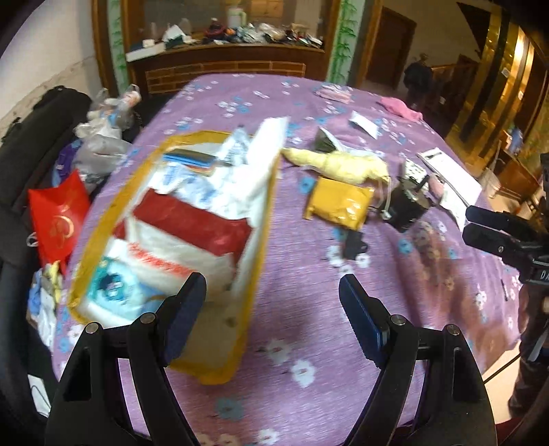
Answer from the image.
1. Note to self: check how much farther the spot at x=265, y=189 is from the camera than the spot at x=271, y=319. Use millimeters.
80mm
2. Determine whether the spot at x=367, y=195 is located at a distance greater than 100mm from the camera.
Yes
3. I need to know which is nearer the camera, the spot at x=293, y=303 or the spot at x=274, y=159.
The spot at x=293, y=303
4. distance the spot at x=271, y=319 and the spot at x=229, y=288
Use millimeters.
50mm
